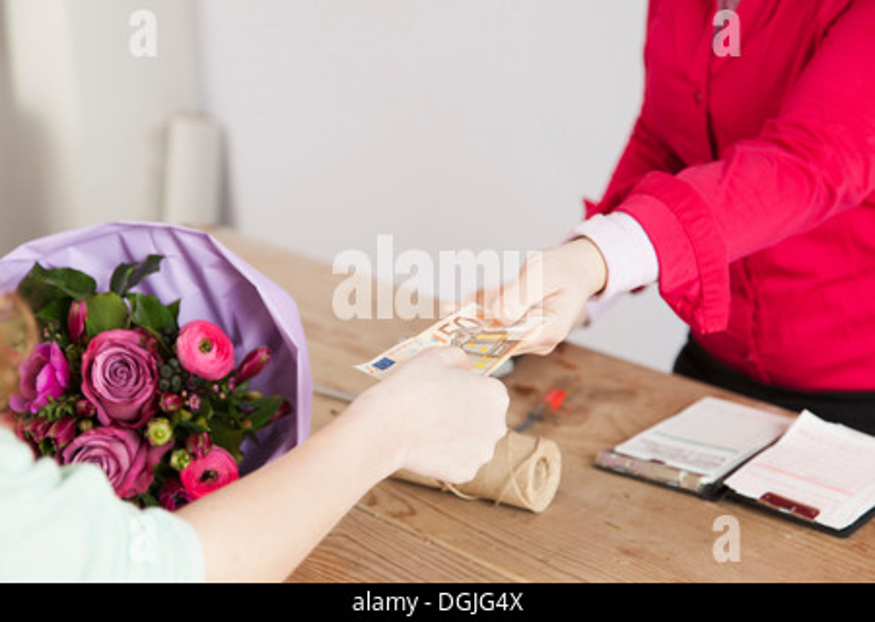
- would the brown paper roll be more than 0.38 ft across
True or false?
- false
